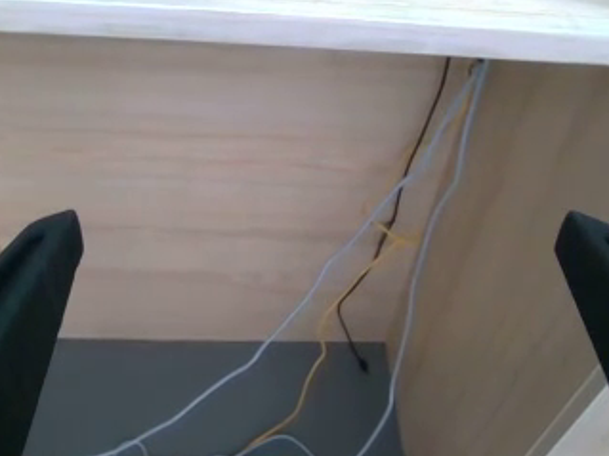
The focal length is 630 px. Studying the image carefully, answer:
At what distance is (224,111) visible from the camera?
939 mm

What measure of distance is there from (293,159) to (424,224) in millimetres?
263

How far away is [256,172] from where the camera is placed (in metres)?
1.022

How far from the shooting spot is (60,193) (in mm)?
1023

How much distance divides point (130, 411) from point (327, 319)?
0.414 metres

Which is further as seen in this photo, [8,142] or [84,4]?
[8,142]

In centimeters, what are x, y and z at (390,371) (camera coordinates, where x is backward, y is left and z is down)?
(-128.2, -17.0, 28.6)

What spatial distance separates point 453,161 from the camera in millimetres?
994

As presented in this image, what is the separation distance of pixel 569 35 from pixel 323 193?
719 mm

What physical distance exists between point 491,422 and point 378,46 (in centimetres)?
64.0

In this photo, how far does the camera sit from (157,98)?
919mm

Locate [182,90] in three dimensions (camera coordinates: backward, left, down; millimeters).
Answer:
(-912, 171, -191)

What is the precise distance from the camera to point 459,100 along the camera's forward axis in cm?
92.2

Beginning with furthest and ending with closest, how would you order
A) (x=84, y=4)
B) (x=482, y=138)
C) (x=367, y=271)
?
(x=367, y=271)
(x=482, y=138)
(x=84, y=4)

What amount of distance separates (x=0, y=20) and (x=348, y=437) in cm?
103.1

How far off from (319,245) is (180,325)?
13.61 inches

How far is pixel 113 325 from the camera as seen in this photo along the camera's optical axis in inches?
49.79

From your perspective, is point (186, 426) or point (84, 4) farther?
point (186, 426)

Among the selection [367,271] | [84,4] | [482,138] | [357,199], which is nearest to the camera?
[84,4]

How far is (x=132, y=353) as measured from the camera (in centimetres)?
126.5

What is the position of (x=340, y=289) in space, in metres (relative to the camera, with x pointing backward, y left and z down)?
(-1.228, -0.069, 0.118)

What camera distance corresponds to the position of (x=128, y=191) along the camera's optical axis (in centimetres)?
103.0

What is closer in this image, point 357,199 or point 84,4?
point 84,4
